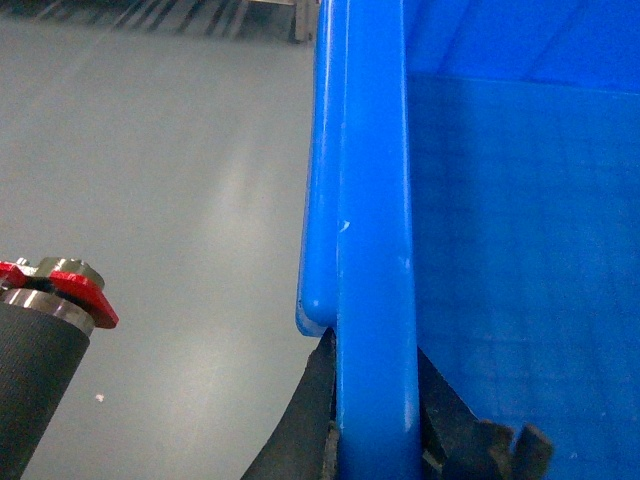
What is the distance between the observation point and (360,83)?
0.277ft

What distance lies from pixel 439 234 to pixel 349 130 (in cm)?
18.5

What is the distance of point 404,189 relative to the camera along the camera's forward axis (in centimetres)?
8.2

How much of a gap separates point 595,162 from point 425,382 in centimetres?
27.9

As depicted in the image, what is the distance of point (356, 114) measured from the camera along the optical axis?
84 mm

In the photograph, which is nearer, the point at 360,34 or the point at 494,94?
the point at 360,34

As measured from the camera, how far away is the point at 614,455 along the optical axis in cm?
22.2

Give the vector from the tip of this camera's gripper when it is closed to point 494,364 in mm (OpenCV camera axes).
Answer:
(87, 43, 132)

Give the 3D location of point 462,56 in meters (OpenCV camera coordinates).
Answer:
(0.089, -0.130, 0.268)

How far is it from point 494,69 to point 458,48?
0.037 m

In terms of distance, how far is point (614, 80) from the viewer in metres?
0.288

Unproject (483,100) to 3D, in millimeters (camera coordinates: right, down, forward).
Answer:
(109, -107, 284)

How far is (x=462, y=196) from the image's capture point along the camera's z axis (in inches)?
10.44

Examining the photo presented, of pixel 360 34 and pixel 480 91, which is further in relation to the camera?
pixel 480 91

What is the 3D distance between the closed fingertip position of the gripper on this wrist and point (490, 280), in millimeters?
173

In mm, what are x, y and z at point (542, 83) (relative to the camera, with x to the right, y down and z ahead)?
(156, -123, 293)

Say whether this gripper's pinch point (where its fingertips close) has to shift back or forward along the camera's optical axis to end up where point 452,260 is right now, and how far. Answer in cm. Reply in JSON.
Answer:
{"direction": "forward", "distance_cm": 15.1}

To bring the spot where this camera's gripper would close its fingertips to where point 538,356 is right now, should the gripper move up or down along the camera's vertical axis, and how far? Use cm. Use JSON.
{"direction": "down", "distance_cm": 4.0}

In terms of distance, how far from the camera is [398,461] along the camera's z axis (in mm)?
70

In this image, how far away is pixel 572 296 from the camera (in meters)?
0.248

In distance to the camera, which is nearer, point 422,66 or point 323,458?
point 323,458

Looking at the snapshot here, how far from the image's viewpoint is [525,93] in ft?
0.949

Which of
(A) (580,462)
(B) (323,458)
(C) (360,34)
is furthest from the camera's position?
(A) (580,462)

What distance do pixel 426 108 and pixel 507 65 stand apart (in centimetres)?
6.3

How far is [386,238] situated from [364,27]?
0.053 m

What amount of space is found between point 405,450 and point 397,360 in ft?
0.050

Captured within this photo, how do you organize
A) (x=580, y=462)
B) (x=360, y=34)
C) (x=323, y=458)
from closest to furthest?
(x=323, y=458), (x=360, y=34), (x=580, y=462)
